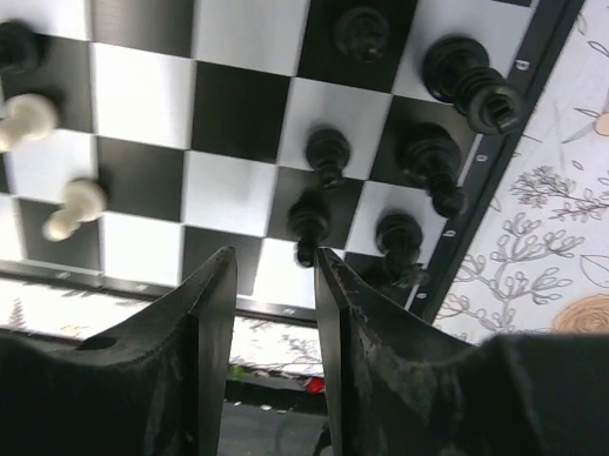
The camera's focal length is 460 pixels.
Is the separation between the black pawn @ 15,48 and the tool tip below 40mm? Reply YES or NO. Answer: NO
